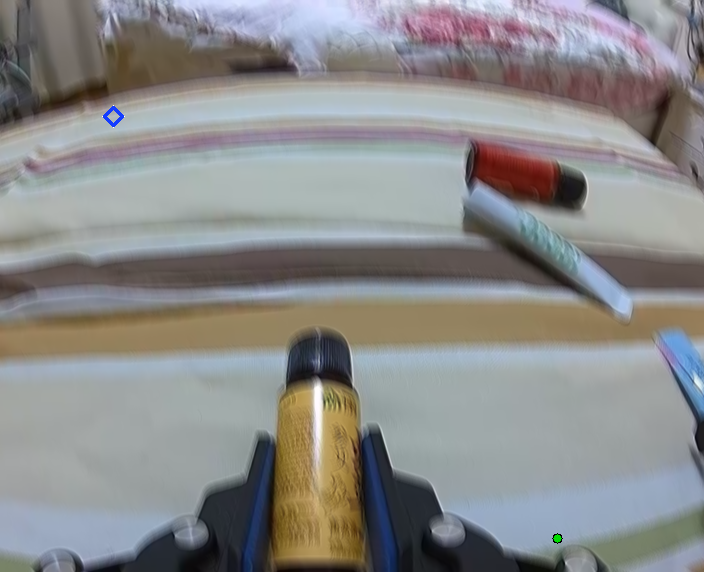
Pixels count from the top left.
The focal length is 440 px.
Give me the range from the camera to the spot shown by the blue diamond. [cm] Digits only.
30.9
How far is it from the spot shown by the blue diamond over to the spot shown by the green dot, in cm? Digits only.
39.4
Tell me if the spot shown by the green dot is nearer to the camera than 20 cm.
Yes.
